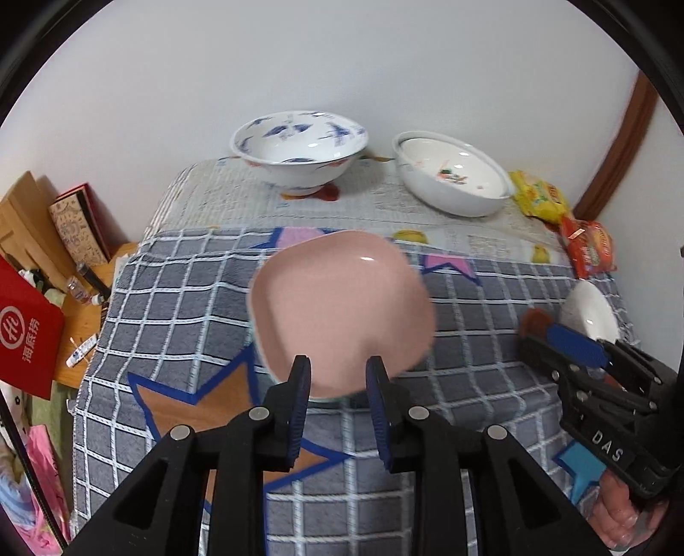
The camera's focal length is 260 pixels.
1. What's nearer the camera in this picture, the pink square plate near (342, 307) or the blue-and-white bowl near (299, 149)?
The pink square plate.
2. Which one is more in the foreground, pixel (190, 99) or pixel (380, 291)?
Pixel (380, 291).
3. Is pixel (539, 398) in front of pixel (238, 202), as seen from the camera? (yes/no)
Yes.
